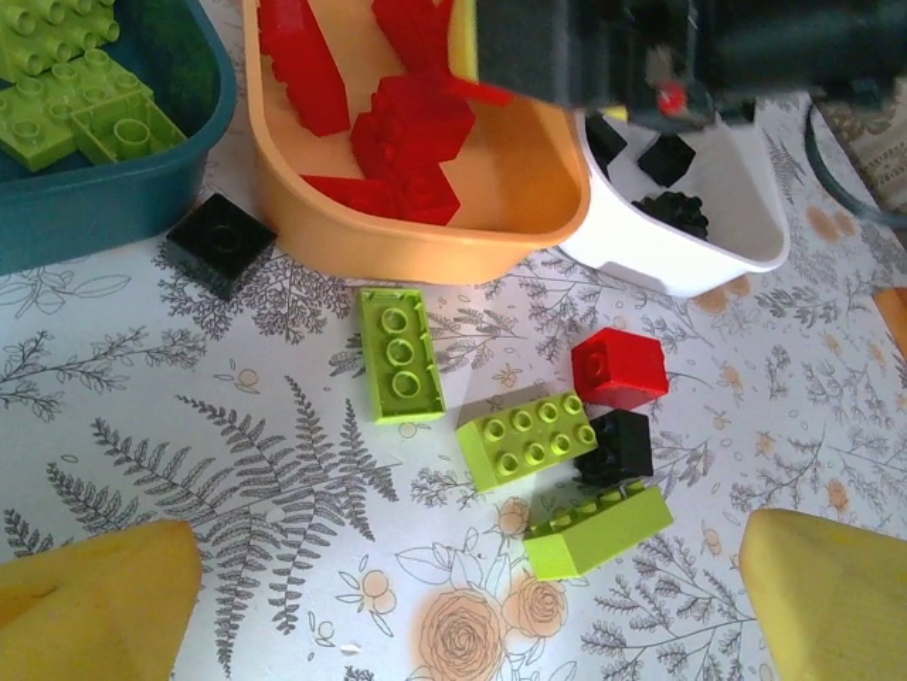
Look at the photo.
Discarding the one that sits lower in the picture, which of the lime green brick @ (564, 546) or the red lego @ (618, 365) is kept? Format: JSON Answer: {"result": "the red lego"}
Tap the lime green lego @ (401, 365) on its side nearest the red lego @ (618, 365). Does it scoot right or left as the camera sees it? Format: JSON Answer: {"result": "left"}
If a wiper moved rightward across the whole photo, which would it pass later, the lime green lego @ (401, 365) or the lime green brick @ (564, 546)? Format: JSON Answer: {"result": "the lime green brick"}
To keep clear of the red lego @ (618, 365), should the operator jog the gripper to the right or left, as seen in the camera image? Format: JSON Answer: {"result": "left"}
